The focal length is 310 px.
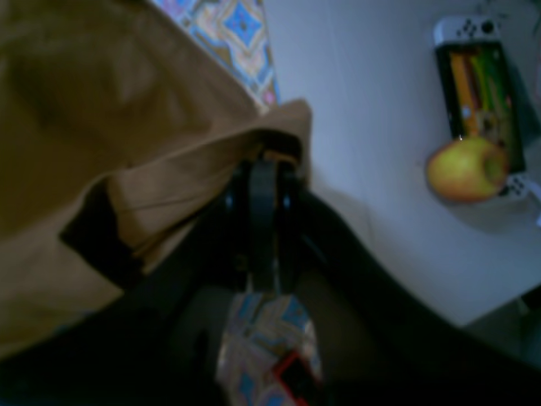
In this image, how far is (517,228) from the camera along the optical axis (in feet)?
1.504

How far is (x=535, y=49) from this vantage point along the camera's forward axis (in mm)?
513

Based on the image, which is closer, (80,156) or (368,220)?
(80,156)

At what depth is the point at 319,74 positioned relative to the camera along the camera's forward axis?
1.041ft

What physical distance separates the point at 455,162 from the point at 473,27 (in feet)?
0.686

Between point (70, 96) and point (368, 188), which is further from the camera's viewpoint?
point (368, 188)

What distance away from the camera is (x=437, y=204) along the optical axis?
1.256 ft

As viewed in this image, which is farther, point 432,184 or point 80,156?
point 432,184

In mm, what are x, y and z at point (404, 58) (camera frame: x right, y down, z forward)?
(166, -178, 381)

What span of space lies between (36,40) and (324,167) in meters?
0.243

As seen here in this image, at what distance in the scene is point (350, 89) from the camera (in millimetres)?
335

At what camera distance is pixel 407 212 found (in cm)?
35.7

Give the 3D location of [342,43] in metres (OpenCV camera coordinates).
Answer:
(0.078, -0.173, 0.336)

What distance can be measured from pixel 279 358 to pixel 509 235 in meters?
0.393

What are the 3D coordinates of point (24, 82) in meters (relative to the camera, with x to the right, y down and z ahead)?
(-0.155, -0.076, 0.192)

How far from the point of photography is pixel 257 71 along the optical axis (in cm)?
28.4

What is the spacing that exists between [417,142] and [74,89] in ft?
1.162

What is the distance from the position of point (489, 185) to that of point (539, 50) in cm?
37.6

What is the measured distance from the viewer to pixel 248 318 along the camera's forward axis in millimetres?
259

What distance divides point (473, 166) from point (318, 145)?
0.554 ft

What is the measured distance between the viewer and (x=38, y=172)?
0.199 metres
